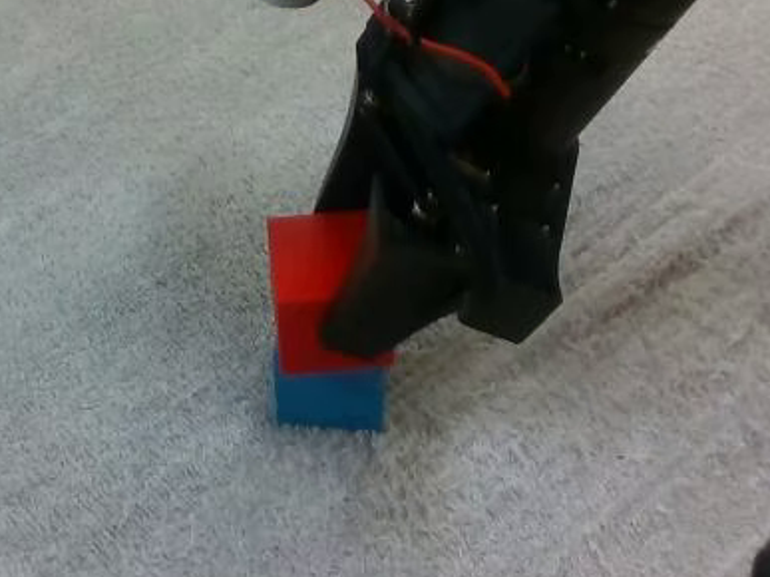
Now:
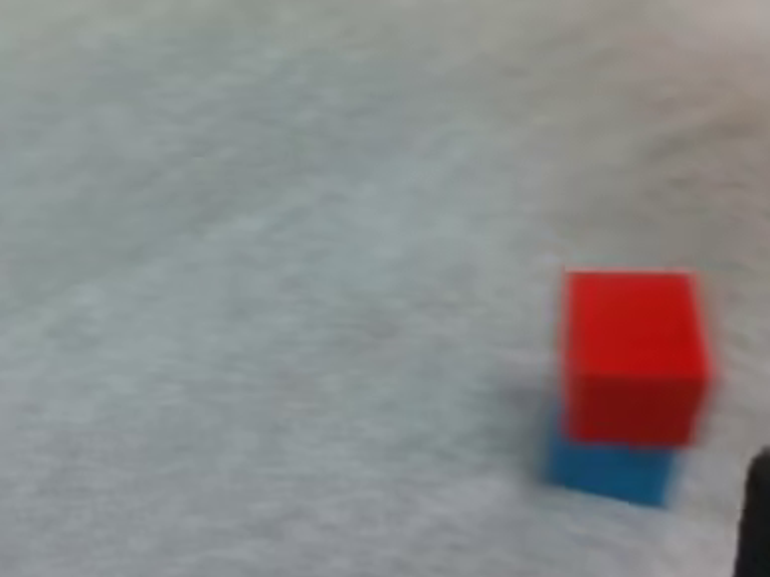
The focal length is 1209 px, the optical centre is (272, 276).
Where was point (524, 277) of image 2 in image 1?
[257, 246]
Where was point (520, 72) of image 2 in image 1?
[251, 69]
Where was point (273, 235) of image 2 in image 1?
[22, 234]
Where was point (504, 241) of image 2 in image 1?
[239, 217]
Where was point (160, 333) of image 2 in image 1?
out of view
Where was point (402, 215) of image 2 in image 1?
[145, 204]
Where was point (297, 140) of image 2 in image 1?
[44, 147]
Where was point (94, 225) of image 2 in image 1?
out of view
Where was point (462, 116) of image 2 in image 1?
[199, 112]
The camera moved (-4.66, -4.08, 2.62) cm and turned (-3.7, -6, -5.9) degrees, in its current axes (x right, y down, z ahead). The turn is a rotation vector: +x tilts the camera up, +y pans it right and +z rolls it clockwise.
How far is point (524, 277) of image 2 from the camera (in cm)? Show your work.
Match in image 1: (257, 246)
Lens distortion: small
Corrected for the turn = (257, 246) rotated by (3.7, 6, 5.9) degrees = (391, 173)
Parallax in x = 391 - 524 = -133 px
Pixels from centre = 391 - 272 = 119 px
Depth = (focal length * move right - pixels from centre * move ahead) / parallax = (1209 * (-4.66) - 119 * 2.62) / (-133) = (-5633.94 - 311.78) / (-133) = -5945.72 / (-133) = 44.7 cm
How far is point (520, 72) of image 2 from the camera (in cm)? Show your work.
Match in image 1: (251, 69)
Lens distortion: small
Corrected for the turn = (251, 69) rotated by (3.7, 6, 5.9) degrees = (404, -8)
Parallax in x = 404 - 520 = -116 px
Pixels from centre = 404 - 272 = 132 px
Depth = (focal length * move right - pixels from centre * move ahead) / parallax = (1209 * (-4.66) - 132 * 2.62) / (-116) = (-5633.94 - 345.84) / (-116) = -5979.78 / (-116) = 51.5 cm
